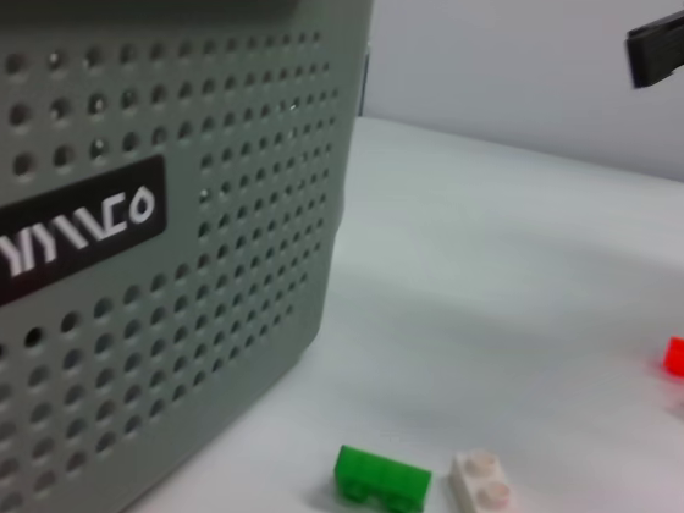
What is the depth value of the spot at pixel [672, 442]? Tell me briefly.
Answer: Around 12.1 inches.
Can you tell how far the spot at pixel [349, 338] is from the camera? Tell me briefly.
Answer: Its depth is about 14.0 inches.
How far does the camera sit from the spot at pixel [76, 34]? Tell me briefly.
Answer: Roughly 6.2 inches from the viewpoint.
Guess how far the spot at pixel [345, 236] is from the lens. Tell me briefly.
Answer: Maybe 19.0 inches.
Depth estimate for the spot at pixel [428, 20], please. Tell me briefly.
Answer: That's 30.9 inches.
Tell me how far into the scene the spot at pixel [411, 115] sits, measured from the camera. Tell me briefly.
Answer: 32.4 inches.
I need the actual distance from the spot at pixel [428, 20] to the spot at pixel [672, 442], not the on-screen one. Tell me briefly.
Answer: I get 22.7 inches.
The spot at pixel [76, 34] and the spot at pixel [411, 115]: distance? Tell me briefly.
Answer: My estimate is 27.0 inches.
